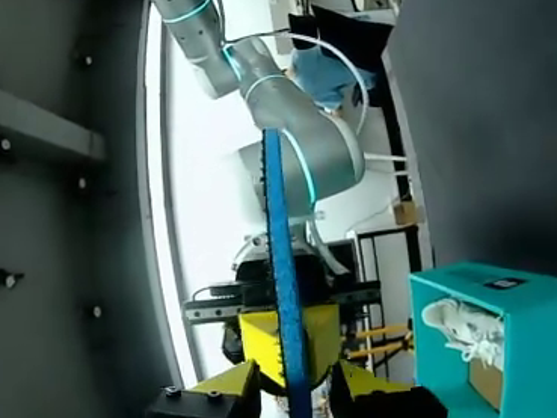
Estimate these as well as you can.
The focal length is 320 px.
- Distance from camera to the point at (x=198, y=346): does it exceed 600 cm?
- No
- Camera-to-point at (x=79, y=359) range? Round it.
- Roughly 227 cm
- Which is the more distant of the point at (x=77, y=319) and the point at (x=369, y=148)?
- The point at (x=369, y=148)
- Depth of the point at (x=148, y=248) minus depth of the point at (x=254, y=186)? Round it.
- Roughly 259 cm
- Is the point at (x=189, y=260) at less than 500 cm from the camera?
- Yes
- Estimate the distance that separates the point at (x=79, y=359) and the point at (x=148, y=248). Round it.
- Roughly 131 cm
